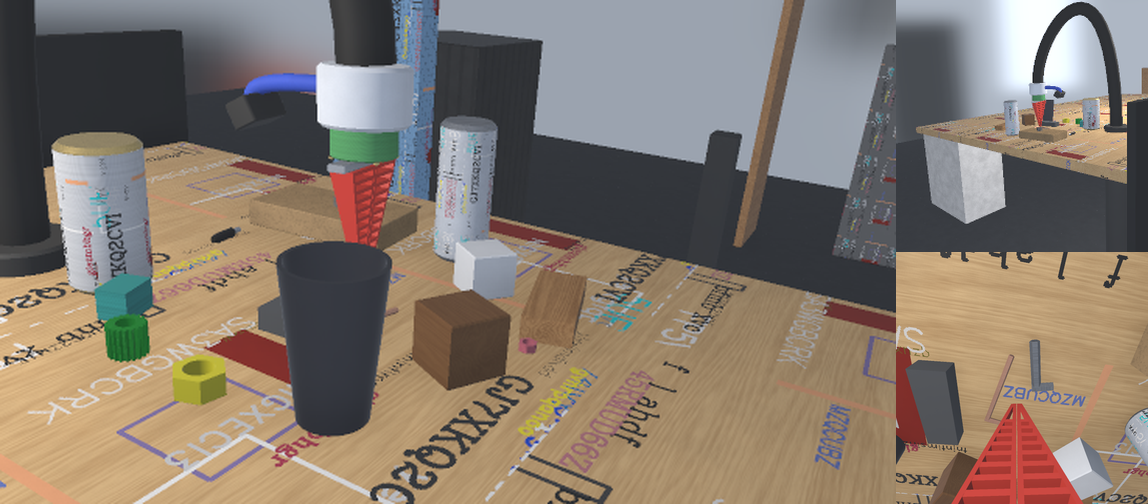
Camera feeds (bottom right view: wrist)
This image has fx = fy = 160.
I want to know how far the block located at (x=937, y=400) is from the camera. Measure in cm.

The depth is 14.4 cm.

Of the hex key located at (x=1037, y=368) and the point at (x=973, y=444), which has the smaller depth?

The hex key located at (x=1037, y=368) is nearer the lens.

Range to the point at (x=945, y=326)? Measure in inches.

5.2 in or so.

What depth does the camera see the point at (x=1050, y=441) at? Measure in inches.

Roughly 7.7 in.

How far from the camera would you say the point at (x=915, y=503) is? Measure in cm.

Approximately 27.1 cm.

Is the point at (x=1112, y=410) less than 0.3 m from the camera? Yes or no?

Yes.

